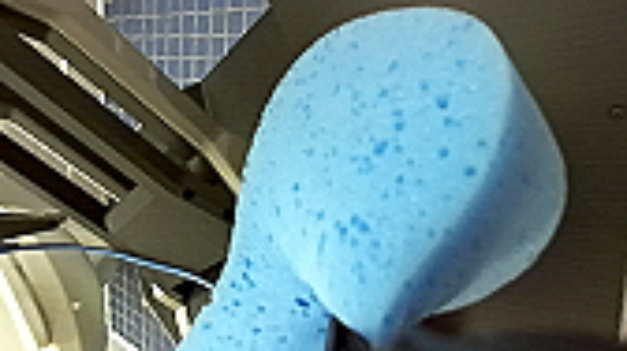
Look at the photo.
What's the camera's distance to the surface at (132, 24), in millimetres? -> About 915 mm.
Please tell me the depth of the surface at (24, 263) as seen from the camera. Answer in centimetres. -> About 47 cm.
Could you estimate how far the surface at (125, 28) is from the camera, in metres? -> About 0.93 m.
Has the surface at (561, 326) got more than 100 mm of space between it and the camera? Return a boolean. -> True
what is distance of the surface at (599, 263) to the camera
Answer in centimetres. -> About 21 cm.
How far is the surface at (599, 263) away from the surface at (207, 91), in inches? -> About 19 in.
